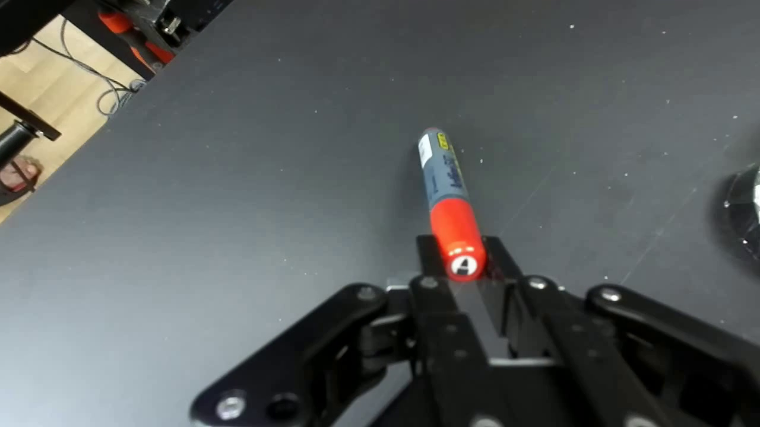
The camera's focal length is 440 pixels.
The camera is 242 mm above the table.
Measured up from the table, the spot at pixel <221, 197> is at 0 mm.
